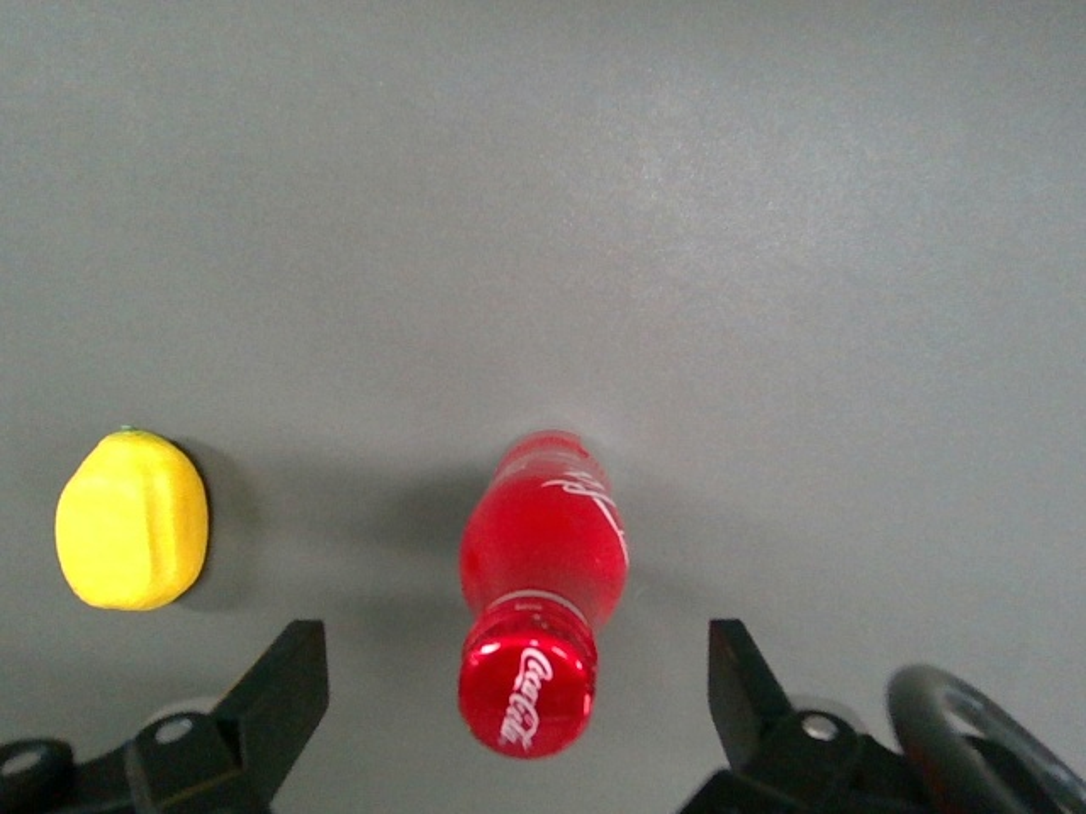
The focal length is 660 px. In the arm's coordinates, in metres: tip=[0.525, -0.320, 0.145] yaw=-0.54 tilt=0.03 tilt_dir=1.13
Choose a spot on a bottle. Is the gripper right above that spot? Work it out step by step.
Bottle: at (545, 560)
Where the gripper would land: (510, 631)
Gap right in the image ≈ 0.009 m
Gap up in the image ≈ 0.017 m
Image right, in the arm's axes = (cos(yaw), sin(yaw)) = (cos(-0.54), sin(-0.54)) = (0.858, -0.514)
Image up, in the arm's axes = (-sin(yaw), cos(yaw)) = (0.514, 0.858)
Move = gap right × image right + gap up × image up = 0.009 × (0.858, -0.514) + 0.017 × (0.514, 0.858) = (0.016, 0.010) m
New position = tip + move = (0.525, -0.320) + (0.016, 0.010) = (0.541, -0.310) m
Length of the move = √(0.016² + 0.010²) = 0.019 m
Lined up (within 0.02 m)? 0.019 < 0.02, so yes
